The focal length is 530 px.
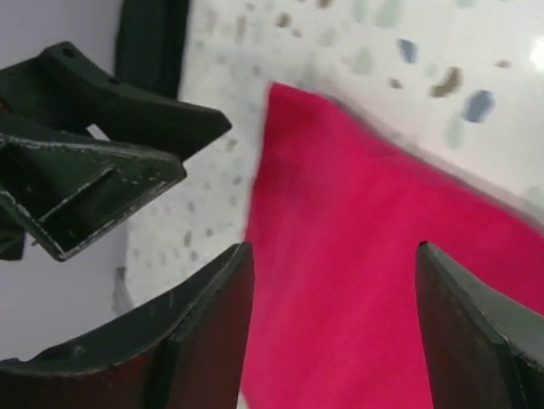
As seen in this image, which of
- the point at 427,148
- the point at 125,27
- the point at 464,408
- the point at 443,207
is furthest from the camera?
the point at 125,27

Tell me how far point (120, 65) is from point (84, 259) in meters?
0.317

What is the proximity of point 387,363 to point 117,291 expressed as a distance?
2.382 feet

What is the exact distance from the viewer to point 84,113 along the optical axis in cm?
32.4

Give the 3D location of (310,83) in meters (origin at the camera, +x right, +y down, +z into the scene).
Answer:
(0.025, -0.079, 0.338)

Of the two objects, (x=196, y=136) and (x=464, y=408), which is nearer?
(x=464, y=408)

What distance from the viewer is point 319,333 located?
0.899ft

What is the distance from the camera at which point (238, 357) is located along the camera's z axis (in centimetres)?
12.8

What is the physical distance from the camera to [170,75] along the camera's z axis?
57.8 centimetres

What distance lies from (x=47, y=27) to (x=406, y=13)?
2.033ft

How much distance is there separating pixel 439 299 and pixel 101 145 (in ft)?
0.643

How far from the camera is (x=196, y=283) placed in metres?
0.113

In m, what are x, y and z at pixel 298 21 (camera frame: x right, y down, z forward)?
(0.018, -0.123, 0.351)

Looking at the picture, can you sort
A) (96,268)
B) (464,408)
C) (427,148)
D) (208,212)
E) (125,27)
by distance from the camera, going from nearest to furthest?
(464,408), (427,148), (208,212), (125,27), (96,268)

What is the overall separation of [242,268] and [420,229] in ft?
0.367

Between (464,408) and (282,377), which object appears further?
(282,377)

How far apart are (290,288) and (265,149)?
0.283 feet

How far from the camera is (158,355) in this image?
3.01 inches

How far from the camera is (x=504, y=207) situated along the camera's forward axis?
0.202 m

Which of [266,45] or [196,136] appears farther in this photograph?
[266,45]

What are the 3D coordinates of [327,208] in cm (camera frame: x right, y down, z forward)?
(2.9, 0.2, 27.0)

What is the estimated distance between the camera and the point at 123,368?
0.216 feet

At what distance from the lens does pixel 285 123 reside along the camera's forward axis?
0.308 metres
